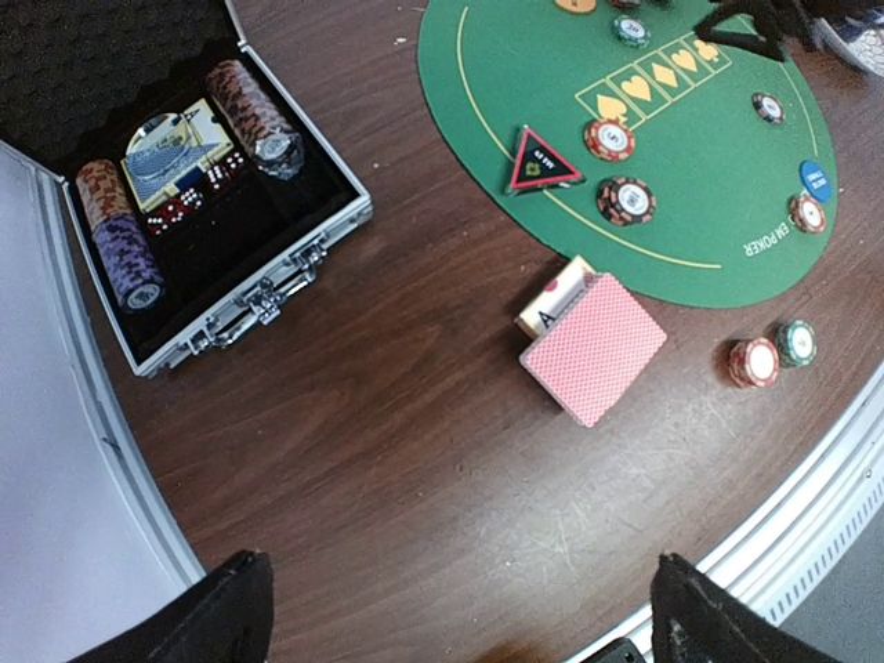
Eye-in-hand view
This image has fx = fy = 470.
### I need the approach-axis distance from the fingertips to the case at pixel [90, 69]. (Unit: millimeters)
229mm.

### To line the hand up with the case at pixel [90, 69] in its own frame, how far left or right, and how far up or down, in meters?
It's 0.274m to the left and 0.179m up.

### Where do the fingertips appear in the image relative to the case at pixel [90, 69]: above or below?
The fingertips appear below the case at pixel [90, 69] in the image.

